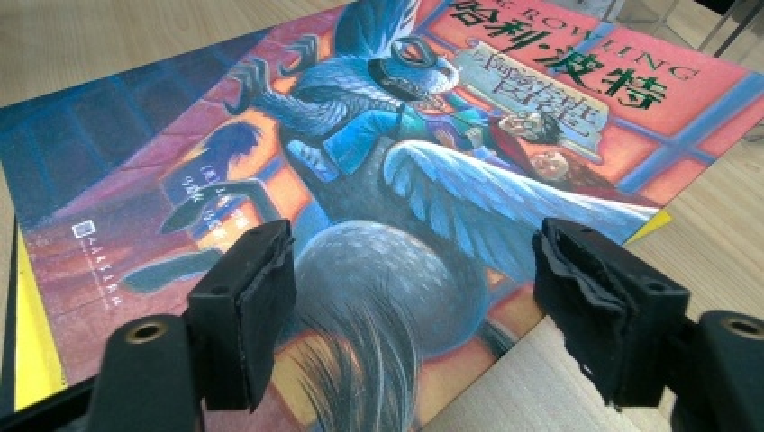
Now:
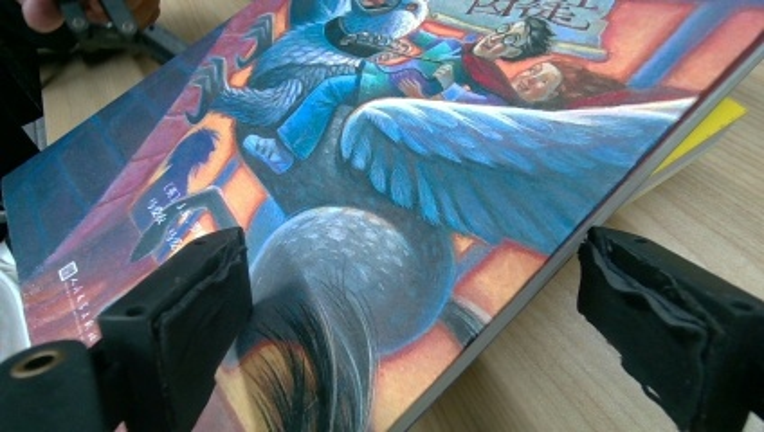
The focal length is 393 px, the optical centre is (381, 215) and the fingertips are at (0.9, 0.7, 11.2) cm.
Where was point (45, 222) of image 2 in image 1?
[53, 172]
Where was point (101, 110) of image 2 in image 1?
[123, 73]
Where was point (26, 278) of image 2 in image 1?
[30, 226]
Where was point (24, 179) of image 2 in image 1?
[21, 120]
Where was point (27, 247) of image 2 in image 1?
[30, 194]
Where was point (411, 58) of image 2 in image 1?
[445, 113]
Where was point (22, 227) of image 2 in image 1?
[22, 172]
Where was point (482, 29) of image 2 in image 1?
[505, 109]
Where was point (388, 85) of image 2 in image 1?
[425, 130]
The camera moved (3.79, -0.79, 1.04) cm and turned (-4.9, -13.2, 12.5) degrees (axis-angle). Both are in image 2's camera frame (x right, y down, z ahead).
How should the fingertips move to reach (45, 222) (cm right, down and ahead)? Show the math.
Match in image 1: (53, 172)
Lens distortion: small
With the camera's turn undone = (53, 172) rotated by (4.9, 13.2, -12.5) degrees = (178, 200)
Shift in x = 178 − 45 = 133 px
Pixels from centre = 178 − 381 = -203 px
Depth = (focal length × move right − pixels from centre × move ahead) / shift = (393 × 3.79 − (-203) × 1.04) / 133 = (1489.47 − (-211.12)) / 133 = 1700.59 / 133 = 12.8 cm
Right of the camera = (x − centre x) × depth / focal length = (45 − 381) × 12.8 / 393 = -10.9 cm
Down from the camera = (y − centre y) × depth / focal length = (222 − 215) × 12.8 / 393 = 0.2 cm
Offset = (right, down, depth) − fingertips = (-10.9, 0.2, 12.8) − (0.9, 0.7, 11.2) = (-11.8, -0.5, 1.6) cm
Between the fingers? no
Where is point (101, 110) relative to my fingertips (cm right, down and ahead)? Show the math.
Match in image 1: (123, 73)
Lens distortion: small
With the camera's turn undone = (123, 73) rotated by (4.9, 13.2, -12.5) degrees = (207, 99)
Shift in x = 207 − 101 = 106 px
Pixels from centre = 207 − 381 = -174 px
Depth = (focal length × move right − pixels from centre × move ahead) / shift = (393 × 3.79 − (-174) × 1.04) / 106 = (1489.47 − (-180.96)) / 106 = 1670.43 / 106 = 15.8 cm
Right of the camera ≈ -11.4 cm
Down from the camera ≈ -4.3 cm
Offset = (right, down, depth) − fingertips = (-11.4, -4.3, 15.8) − (0.9, 0.7, 11.2) = (-12.3, -5.0, 4.6) cm
Between the fingers? no
